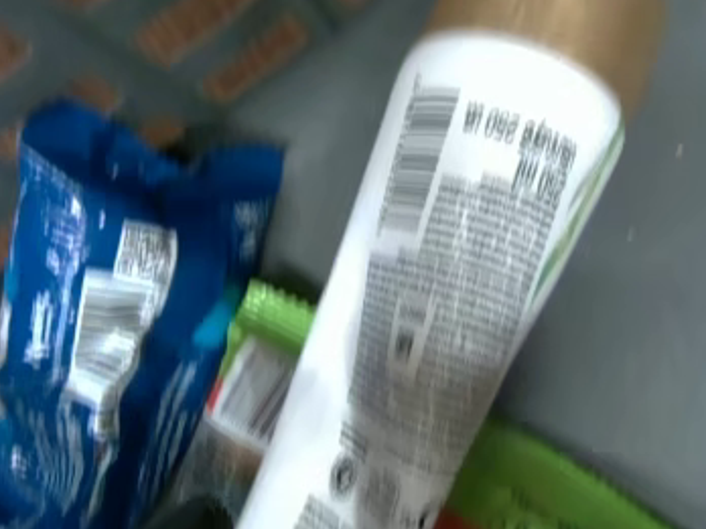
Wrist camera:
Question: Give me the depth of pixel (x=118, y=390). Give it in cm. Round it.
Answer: about 16 cm

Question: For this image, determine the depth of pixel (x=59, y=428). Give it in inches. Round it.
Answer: about 7 in

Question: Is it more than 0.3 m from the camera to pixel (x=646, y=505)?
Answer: no

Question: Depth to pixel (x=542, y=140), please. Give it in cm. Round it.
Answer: about 11 cm

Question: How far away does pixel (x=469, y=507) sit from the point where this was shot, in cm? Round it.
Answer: about 15 cm

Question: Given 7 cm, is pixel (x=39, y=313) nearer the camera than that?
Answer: no

